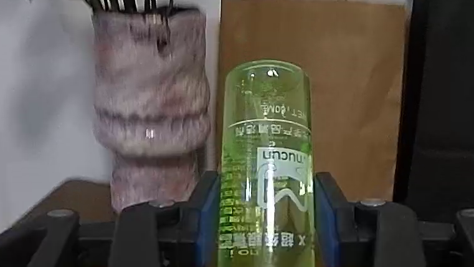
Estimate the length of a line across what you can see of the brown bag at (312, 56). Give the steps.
Actual span ≈ 20.6 cm
Edge pixels: (218, 50), (402, 63)
Span in pixels = √((402 − 218)² + (63 − 50)²) = 184 px
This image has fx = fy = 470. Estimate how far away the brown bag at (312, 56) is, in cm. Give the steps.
Depth = focal length × actual span ÷ span in pixels = 470 × 20.6 ÷ 184 = 52.6 cm
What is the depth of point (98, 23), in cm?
45.8
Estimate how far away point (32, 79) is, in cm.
61.8
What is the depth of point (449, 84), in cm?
43.1
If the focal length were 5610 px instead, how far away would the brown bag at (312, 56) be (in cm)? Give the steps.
Depth = focal length × actual span ÷ span in pixels = 5610 × 20.6 ÷ 184 = 628.1 cm
